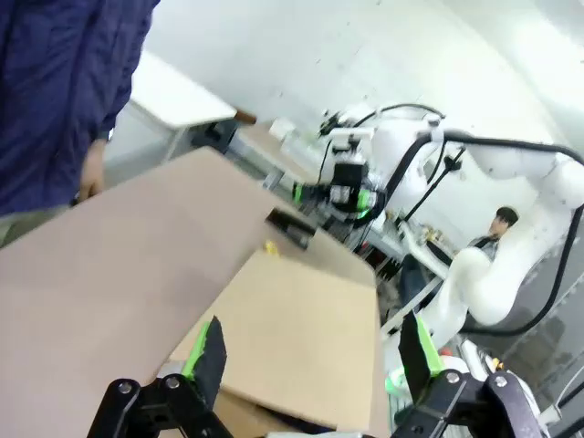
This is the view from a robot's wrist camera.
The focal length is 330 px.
- point (445, 257) camera distance: 1.77 m.
- point (463, 179) distance from viewpoint: 2.91 m.
- viewer distance to point (564, 309): 2.20 m.
- point (267, 299) camera range: 0.40 m.
- sensor-to-point (246, 44) distance: 2.85 m.
- range to point (522, 105): 2.67 m.
